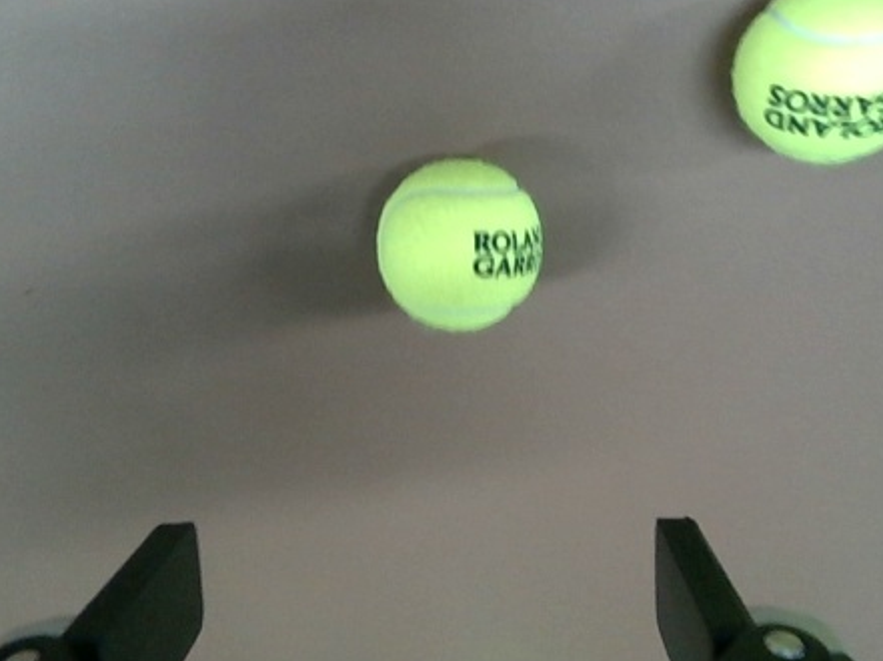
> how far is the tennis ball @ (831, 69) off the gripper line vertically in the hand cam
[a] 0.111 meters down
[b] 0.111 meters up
b
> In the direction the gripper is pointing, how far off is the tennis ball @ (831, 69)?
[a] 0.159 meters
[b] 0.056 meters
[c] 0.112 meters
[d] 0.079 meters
c
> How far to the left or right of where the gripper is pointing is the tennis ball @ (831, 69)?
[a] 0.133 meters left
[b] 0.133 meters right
b
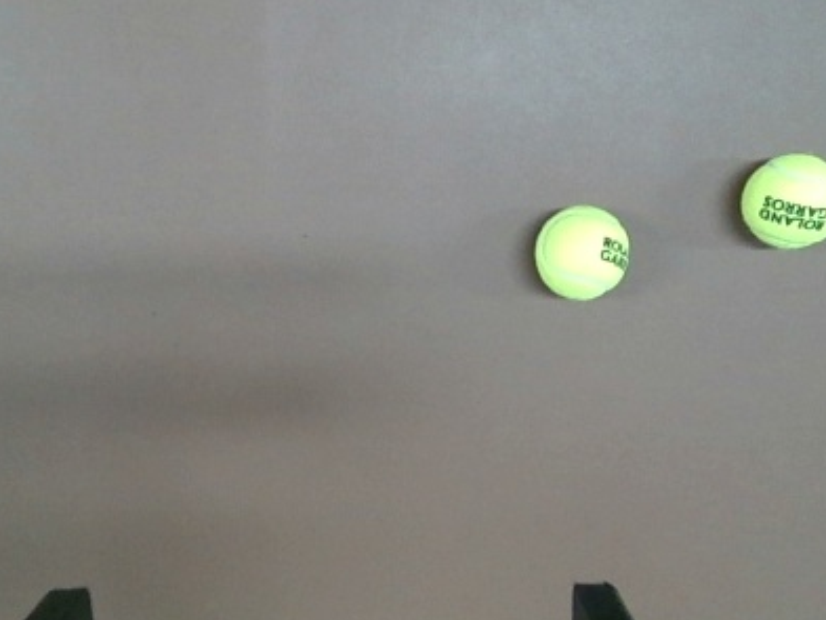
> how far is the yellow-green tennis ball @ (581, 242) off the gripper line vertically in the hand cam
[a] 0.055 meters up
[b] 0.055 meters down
a
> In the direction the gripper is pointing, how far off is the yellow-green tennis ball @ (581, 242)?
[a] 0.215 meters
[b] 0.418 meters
b
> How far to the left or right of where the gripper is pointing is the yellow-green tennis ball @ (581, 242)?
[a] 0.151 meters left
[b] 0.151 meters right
b
